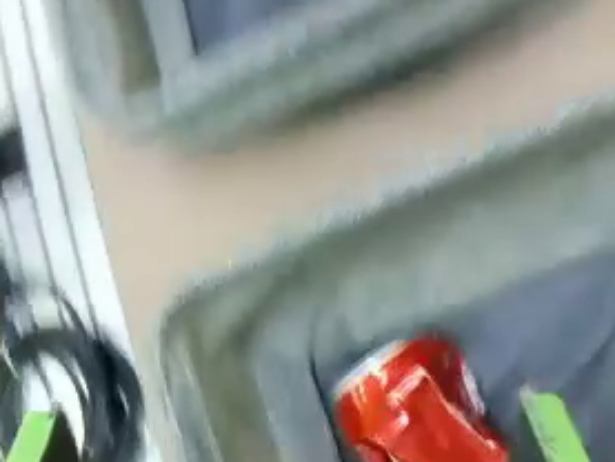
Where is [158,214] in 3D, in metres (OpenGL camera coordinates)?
(-0.076, 0.008, -0.405)

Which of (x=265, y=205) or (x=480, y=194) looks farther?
(x=265, y=205)

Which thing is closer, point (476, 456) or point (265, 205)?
point (476, 456)

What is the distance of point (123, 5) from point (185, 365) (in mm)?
182

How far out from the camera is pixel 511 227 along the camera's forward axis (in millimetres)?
323

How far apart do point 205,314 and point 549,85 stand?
174 millimetres

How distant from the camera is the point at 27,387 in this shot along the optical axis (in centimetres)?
58.2

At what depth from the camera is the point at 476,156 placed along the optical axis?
0.839ft

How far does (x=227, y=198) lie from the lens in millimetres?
390

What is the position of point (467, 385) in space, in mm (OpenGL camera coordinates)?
(59, -57, -291)

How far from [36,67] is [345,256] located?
39.3 centimetres

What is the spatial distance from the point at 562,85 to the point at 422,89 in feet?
0.21

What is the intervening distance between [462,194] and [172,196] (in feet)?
0.52

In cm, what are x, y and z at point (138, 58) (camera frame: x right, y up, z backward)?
(-8.0, 8.2, -37.4)

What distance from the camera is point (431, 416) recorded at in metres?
0.28

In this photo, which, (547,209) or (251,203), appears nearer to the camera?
(547,209)

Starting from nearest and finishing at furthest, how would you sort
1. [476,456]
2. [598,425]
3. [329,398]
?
[476,456] → [598,425] → [329,398]

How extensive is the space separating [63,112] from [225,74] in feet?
1.14

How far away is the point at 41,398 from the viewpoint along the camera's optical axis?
577mm

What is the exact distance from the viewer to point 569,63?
1.085 feet

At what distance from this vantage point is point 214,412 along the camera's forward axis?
31.4cm

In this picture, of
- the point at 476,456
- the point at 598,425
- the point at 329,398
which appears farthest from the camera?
the point at 329,398

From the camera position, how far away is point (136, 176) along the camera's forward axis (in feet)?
1.35
